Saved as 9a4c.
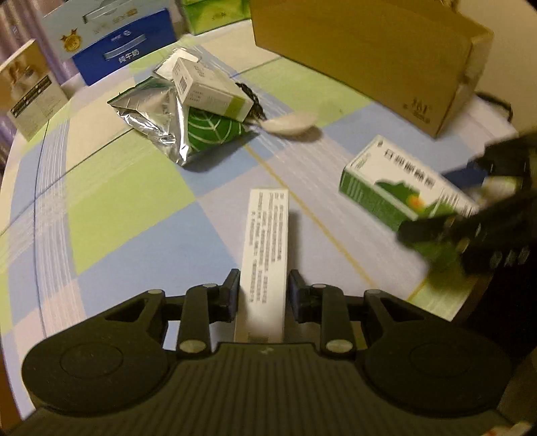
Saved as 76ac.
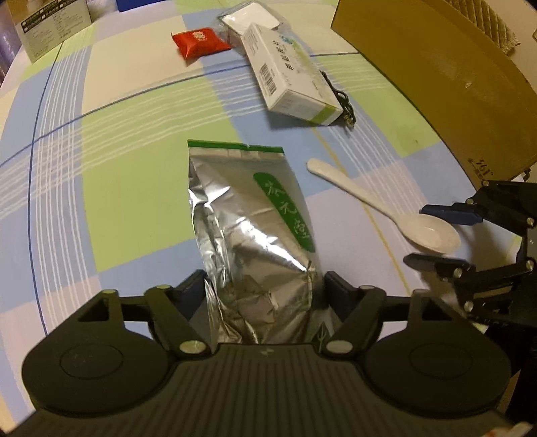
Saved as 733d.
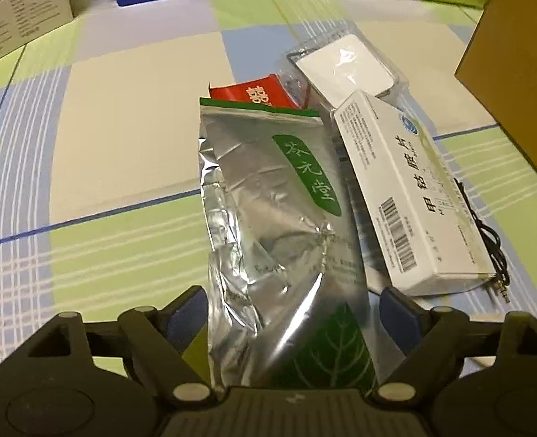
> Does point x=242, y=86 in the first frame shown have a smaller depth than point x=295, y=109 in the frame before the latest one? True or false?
false
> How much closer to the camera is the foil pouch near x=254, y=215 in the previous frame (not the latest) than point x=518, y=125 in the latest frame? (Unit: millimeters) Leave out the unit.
114
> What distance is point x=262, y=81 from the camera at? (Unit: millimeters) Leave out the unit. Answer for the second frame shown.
191
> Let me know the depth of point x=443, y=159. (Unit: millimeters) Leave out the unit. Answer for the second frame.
238
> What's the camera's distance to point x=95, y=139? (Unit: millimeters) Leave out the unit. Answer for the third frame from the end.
288
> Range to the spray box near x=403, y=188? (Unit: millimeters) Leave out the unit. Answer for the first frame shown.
167
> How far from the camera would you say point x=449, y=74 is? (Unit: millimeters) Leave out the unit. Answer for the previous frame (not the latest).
191
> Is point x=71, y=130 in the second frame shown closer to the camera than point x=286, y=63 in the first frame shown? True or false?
true
